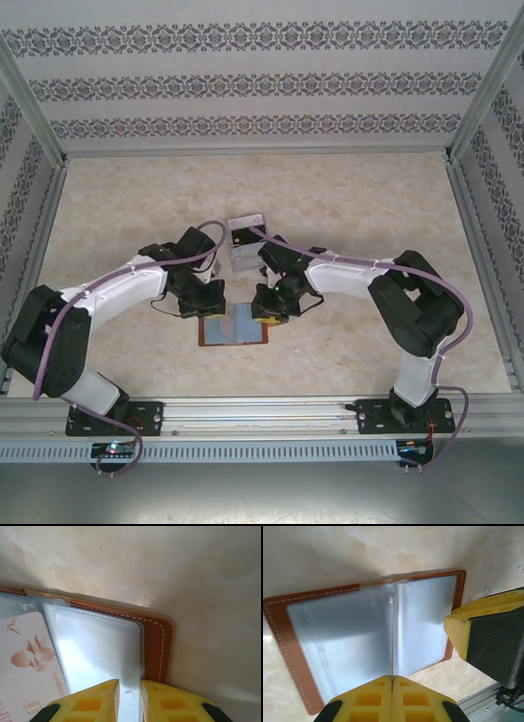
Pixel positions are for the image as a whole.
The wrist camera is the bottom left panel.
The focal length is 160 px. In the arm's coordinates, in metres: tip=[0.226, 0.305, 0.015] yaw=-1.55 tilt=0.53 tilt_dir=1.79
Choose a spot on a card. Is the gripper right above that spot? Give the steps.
Card: at (28, 656)
Where the gripper would land: (132, 685)
Gap right in the image ≈ -0.065 m
Gap up in the image ≈ 0.008 m
Image right, in the arm's axes = (cos(yaw), sin(yaw)) = (cos(-1.55), sin(-1.55)) = (0.021, -1.000)
Image up, in the arm's axes = (-sin(yaw), cos(yaw)) = (1.000, 0.021)
Move = gap right * image right + gap up * image up = -0.065 * (0.021, -1.000) + 0.008 * (1.000, 0.021) = (0.007, 0.065) m
Goal = tip + move = (0.226, 0.305) + (0.007, 0.065) = (0.233, 0.370) m
Length of the move = sqrt(0.007^2 + 0.065^2) = 0.065 m
Lined up (within 0.02 m)? 0.065 >= 0.02, so no
